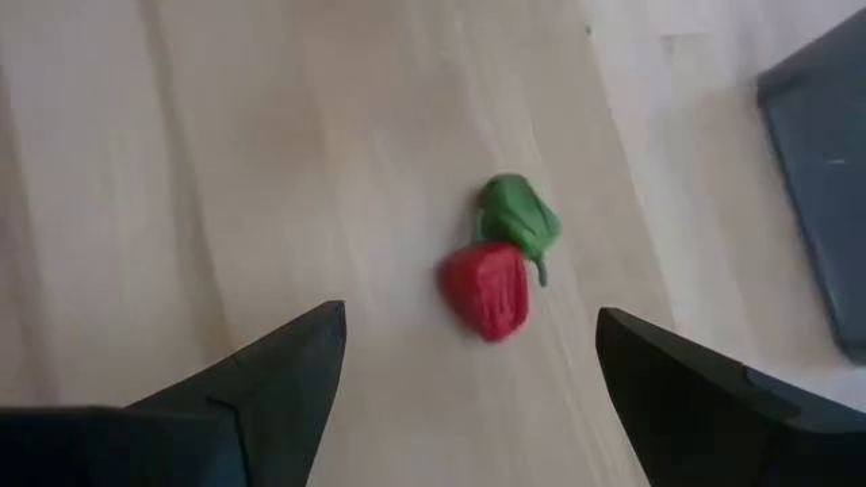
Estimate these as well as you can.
Give your best guess for how wide the red pepper located at column 482, row 272 is. Report lengths in cm.
3.0
Straight-line distance, the red pepper located at column 482, row 272 to the green pepper located at column 518, row 222? Report lengths in cm.
2.5
